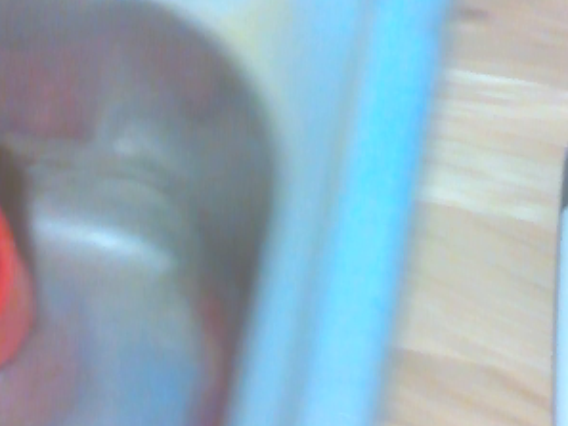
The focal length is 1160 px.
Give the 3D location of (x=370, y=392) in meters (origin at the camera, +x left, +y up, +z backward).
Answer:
(-0.025, -0.053, -0.341)

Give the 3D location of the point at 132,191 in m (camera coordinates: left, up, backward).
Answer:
(0.068, 0.010, -0.535)

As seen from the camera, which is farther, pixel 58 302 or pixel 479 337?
pixel 58 302

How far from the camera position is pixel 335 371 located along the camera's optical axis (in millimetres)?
344

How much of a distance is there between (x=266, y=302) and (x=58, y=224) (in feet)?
0.747

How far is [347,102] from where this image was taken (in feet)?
1.239

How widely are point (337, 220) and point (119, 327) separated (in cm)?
21.9

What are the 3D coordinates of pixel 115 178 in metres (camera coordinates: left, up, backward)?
(0.076, 0.016, -0.532)

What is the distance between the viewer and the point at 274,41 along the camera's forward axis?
38.8 centimetres

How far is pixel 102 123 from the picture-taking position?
494 mm

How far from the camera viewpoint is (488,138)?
37.5 cm

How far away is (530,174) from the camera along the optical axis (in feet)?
1.214

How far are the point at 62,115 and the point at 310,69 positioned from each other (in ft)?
0.507

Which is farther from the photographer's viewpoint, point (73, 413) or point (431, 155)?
point (73, 413)

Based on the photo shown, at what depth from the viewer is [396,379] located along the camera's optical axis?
34.8cm

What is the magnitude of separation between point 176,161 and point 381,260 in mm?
159

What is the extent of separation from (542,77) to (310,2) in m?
0.082

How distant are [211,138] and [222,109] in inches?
1.09

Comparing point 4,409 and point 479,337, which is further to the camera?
point 4,409

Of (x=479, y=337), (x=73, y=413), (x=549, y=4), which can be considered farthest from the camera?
(x=73, y=413)

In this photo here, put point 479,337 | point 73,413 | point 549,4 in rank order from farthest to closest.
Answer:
point 73,413 → point 549,4 → point 479,337

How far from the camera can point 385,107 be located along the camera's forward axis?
0.376 meters

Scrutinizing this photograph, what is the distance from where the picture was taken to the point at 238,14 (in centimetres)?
39.3
